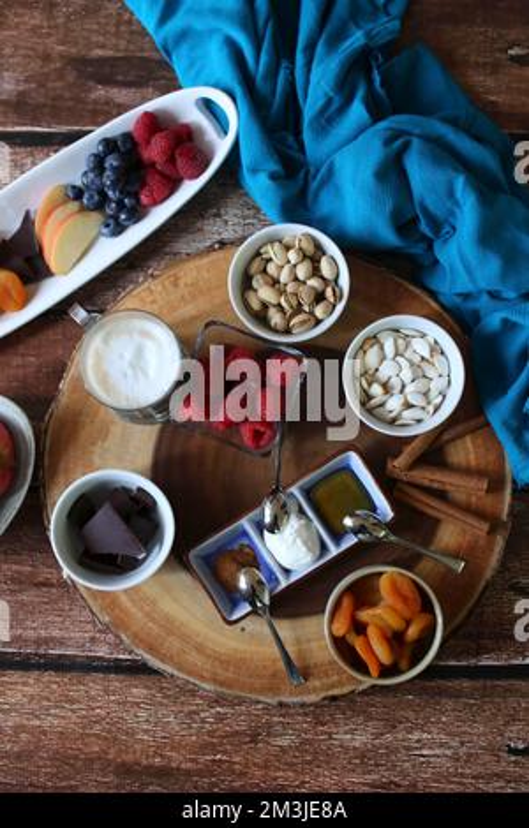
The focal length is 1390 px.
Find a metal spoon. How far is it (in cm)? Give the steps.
Position in the image: (383, 534)
Edge pixels: (344, 518), (464, 566)
Apparent span = √((464 − 344)² + (566 − 518)²) = 129 px
Real span ≈ 9.6 cm
Depth = focal length × real span / apparent span = 1390 × 9.6 / 129 = 103.4 cm
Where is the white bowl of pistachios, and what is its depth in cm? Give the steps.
Position in the image: (288, 282)
Edge pixels: (228, 286), (348, 280)
Apparent span = √((348 − 228)² + (286 − 280)²) = 120 px
Real span ≈ 9.1 cm
Depth = focal length × real span / apparent span = 1390 × 9.1 / 120 = 105.4 cm
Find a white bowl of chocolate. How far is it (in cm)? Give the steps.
Position in the image: (111, 529)
Edge pixels: (57, 557), (168, 502)
Apparent span = √((168 − 57)² + (557 − 502)²) = 124 px
Real span ≈ 9.2 cm
Depth = focal length × real span / apparent span = 1390 × 9.2 / 124 = 103.1 cm
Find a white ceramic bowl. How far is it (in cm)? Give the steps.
Position in the image: (73, 538)
Edge pixels: (52, 545), (173, 515)
Apparent span = √((173 − 52)² + (545 − 515)²) = 125 px
Real span ≈ 9.2 cm
Depth = focal length × real span / apparent span = 1390 × 9.2 / 125 = 102.3 cm
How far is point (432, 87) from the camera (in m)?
1.146
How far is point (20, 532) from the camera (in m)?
1.126
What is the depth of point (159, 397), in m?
1.025
